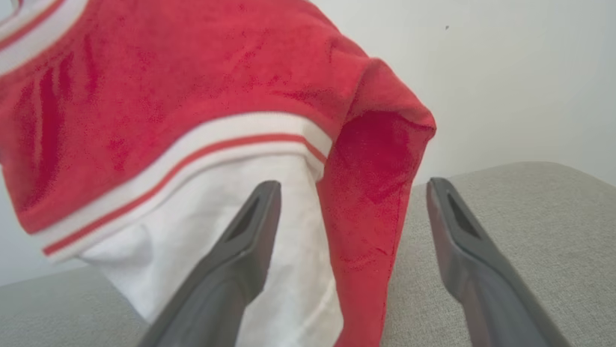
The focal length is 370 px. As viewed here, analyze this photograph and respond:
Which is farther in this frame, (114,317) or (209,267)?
(114,317)

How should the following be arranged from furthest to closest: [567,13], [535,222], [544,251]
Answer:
[567,13], [535,222], [544,251]

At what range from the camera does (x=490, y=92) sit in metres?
0.616

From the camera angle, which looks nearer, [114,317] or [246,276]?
[246,276]

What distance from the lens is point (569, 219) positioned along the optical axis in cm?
34.1

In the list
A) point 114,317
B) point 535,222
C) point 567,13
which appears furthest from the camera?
point 567,13

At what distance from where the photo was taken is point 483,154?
64.8 centimetres

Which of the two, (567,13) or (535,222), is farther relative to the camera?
(567,13)

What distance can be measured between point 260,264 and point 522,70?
67.3 centimetres

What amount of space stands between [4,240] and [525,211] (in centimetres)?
89.6

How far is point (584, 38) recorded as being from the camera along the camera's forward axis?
57.6cm

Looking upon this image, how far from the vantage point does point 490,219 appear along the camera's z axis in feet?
1.249

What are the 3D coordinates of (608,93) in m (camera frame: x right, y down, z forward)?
(0.554, -0.151, 0.597)

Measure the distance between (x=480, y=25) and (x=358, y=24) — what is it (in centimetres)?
20.8

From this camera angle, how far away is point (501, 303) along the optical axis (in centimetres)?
6.6

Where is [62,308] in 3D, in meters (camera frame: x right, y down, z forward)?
(-0.282, 0.157, 0.460)

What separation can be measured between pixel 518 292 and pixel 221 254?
6.5cm

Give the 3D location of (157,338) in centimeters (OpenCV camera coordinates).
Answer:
(-2.6, 2.9, 6.7)

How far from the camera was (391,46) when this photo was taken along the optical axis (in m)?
0.608

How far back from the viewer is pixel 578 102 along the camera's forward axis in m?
0.607

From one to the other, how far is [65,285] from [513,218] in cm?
56.9

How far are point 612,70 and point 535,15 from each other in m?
0.186

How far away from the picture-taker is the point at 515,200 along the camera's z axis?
407mm
